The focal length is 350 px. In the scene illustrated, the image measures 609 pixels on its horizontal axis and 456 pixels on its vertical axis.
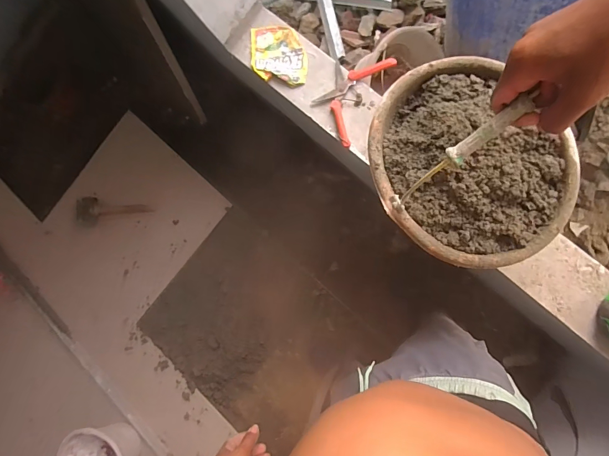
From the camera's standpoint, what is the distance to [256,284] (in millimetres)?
1288

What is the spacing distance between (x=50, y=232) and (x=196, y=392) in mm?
833

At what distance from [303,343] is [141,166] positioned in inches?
35.47

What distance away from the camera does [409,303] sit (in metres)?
1.154

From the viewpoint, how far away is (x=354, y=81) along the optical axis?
2.278 ft

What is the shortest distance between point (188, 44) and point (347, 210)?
2.708ft

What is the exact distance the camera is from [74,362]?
1.479 meters

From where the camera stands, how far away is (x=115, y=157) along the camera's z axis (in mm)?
1417

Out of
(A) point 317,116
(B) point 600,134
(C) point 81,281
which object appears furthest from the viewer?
(C) point 81,281

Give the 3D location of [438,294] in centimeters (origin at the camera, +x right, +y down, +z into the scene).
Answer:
(43.5, 21.5, 110.7)

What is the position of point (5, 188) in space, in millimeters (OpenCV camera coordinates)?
(-1206, -161, 1543)

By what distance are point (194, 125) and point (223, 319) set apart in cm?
75.0

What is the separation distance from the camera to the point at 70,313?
139.1 centimetres

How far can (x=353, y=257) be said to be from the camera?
125.9 centimetres

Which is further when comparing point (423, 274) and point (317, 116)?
point (423, 274)

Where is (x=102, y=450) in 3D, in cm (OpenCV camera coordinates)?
(-68.2, 76.3, 126.9)

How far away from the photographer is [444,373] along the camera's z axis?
0.450m

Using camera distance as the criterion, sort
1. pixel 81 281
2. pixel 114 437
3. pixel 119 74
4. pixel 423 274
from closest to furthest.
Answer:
1. pixel 423 274
2. pixel 114 437
3. pixel 81 281
4. pixel 119 74

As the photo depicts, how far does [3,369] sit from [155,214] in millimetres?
783

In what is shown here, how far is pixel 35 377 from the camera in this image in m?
1.431

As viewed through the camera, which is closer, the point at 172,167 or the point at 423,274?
the point at 423,274

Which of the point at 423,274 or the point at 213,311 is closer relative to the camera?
the point at 423,274

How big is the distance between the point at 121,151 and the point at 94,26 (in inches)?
20.96
